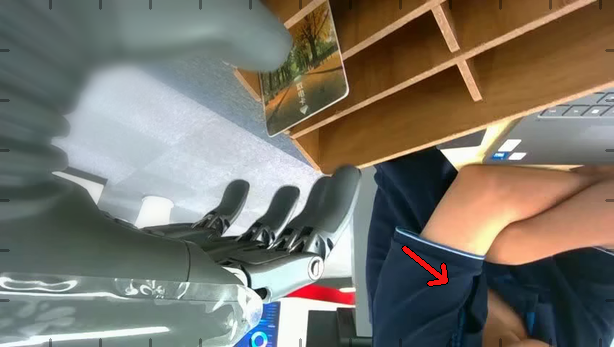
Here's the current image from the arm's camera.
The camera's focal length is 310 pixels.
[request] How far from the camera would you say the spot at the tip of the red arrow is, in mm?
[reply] 360 millimetres
